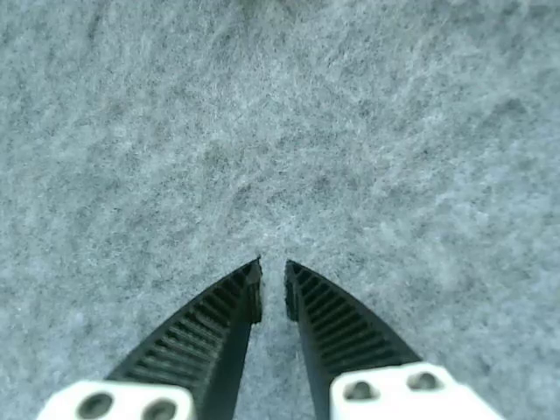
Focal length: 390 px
* **z offset the point at (x=27, y=118) from the point at (x=173, y=323) (inches):** 2.9
* **the point at (x=207, y=129) observed depth (inches):** 5.8
* **Euclidean distance the point at (x=122, y=358) to the point at (x=173, y=323) (inches):** 2.8
* **depth to the point at (x=176, y=353) (inches):** 3.4
* **the point at (x=95, y=79) camera depth (inches):** 6.4
